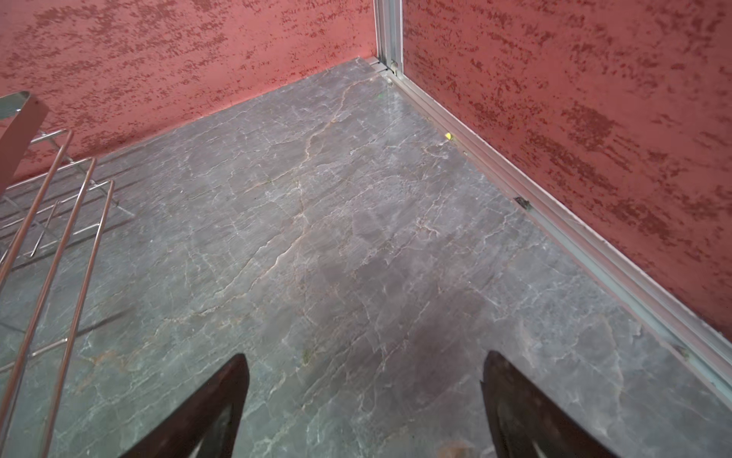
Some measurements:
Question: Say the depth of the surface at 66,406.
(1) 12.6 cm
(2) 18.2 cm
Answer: 2

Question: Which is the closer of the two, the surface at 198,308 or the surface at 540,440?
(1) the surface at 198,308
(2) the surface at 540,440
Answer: 2

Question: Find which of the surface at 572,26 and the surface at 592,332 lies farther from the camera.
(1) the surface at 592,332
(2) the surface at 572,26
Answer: 2

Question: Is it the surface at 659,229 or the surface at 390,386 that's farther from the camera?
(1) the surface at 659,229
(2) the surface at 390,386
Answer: 1

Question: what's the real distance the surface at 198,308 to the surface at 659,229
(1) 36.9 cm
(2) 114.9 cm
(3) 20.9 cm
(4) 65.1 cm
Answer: 1

